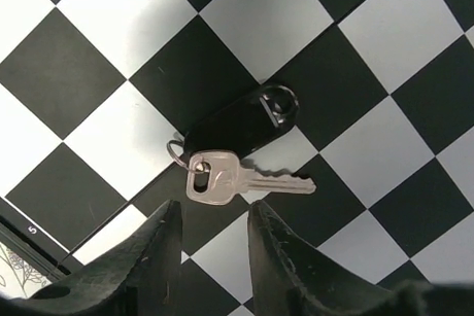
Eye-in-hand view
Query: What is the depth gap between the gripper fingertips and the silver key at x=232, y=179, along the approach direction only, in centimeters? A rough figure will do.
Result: Roughly 2cm ahead of the tips.
